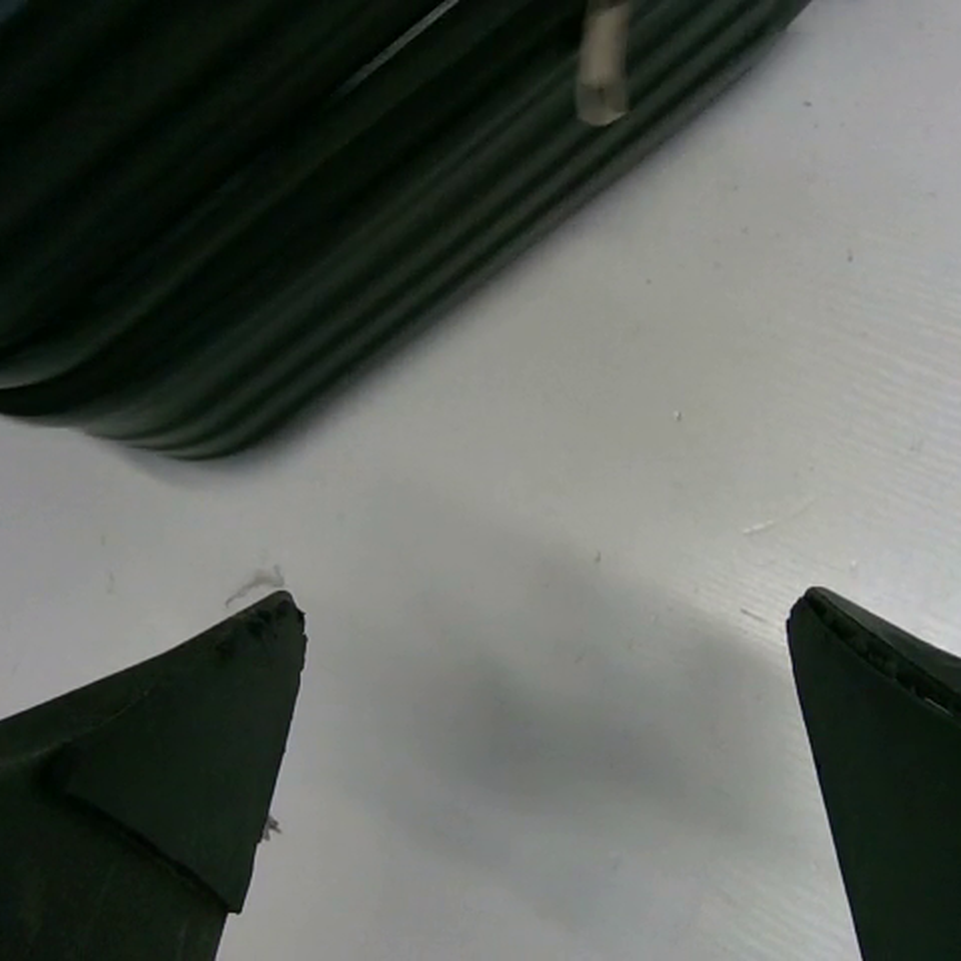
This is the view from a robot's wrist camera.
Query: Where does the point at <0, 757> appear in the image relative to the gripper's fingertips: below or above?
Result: Below
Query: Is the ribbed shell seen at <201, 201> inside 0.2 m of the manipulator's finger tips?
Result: Yes
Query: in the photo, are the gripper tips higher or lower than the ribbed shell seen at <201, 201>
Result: Lower
